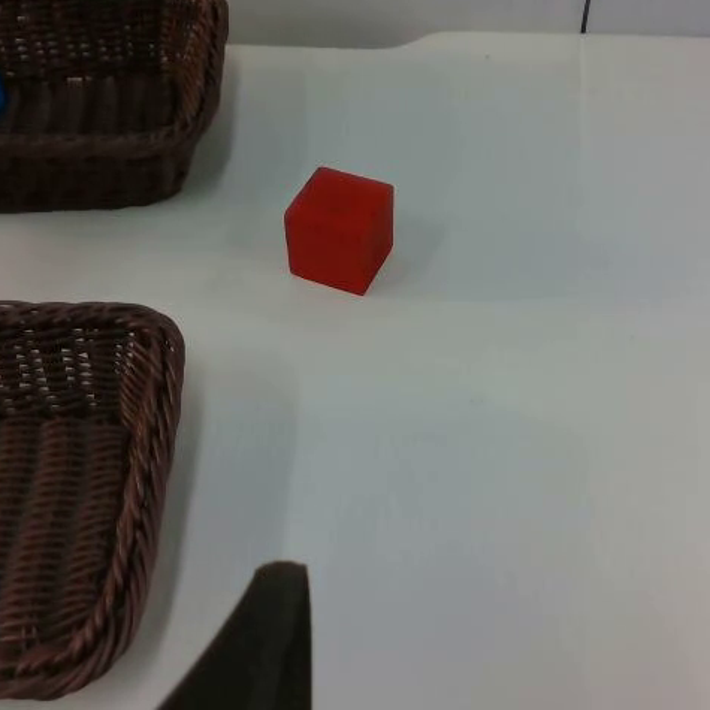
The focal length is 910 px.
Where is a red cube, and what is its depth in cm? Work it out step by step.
Position in the image: (340, 220)
Edge pixels: (325, 282), (353, 175)
Size in pixels = sqrt((353 - 325)^2 + (282 - 175)^2) = 111 px
Actual size: about 6.4 cm
Distance from the camera = focal length * actual size / size in pixels = 910 * 6.4 / 111 = 52.5 cm
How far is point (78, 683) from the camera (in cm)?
34.4
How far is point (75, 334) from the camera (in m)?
0.45
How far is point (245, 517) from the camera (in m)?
0.44
